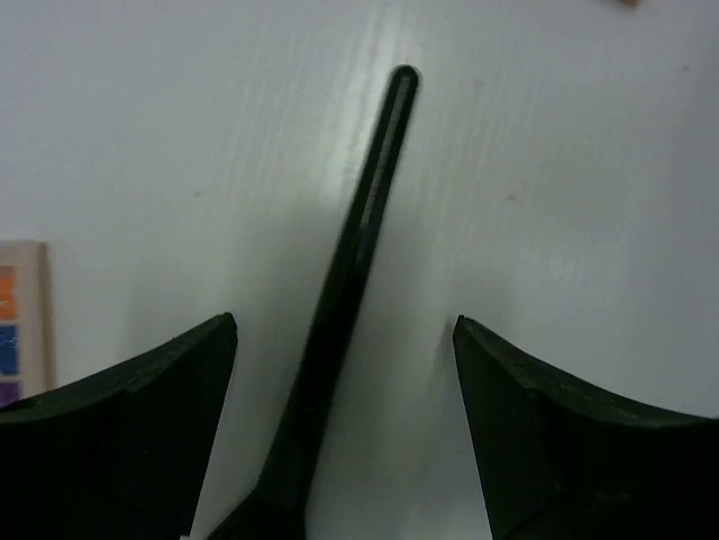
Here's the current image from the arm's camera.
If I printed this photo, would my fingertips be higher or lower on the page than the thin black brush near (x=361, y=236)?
lower
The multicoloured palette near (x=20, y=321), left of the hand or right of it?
left
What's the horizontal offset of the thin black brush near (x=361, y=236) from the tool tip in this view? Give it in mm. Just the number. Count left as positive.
-6
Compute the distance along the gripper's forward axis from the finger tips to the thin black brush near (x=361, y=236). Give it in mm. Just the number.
20
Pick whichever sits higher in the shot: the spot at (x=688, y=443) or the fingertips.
the fingertips
